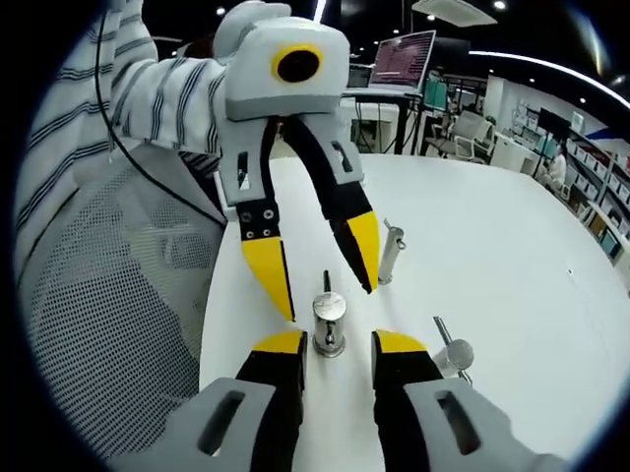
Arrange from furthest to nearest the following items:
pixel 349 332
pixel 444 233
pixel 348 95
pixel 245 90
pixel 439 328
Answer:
pixel 348 95
pixel 444 233
pixel 349 332
pixel 439 328
pixel 245 90

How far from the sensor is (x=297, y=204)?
31.2 cm

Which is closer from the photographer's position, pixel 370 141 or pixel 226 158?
pixel 226 158

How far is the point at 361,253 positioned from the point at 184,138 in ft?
0.633

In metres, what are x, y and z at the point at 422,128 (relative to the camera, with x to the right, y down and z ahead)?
(0.941, -1.119, 1.703)

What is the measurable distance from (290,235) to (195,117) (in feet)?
0.581

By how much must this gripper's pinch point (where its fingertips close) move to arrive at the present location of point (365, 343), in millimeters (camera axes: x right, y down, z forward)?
(27, 23, 31)

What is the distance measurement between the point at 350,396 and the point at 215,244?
24.7 centimetres

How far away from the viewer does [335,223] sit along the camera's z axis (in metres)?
0.126

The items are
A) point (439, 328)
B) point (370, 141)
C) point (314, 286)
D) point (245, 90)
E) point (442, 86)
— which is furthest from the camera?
point (370, 141)

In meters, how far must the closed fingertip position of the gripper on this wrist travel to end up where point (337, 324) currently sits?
0.019

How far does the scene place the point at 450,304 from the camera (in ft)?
0.590

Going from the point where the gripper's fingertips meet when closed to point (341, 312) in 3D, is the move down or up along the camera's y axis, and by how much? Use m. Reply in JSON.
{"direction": "up", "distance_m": 0.023}

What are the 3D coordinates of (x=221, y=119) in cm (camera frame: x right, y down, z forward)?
(-6.9, -7.9, 10.7)

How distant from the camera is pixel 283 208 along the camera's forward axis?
0.302m

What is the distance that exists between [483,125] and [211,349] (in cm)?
353.2

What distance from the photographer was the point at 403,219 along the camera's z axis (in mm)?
286

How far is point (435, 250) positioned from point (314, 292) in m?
0.159

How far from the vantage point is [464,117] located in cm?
189.4

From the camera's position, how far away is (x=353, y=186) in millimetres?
126

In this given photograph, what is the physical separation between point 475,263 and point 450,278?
0.058 metres

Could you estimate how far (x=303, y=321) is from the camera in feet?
0.566

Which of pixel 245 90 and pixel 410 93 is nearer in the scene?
pixel 245 90

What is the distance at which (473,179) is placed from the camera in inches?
17.16

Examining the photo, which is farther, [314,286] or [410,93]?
[410,93]

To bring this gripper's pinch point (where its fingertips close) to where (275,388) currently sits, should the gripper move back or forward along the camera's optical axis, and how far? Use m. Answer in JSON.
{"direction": "back", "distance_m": 0.067}

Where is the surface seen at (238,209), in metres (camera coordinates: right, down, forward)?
(-0.048, -0.017, 0.104)
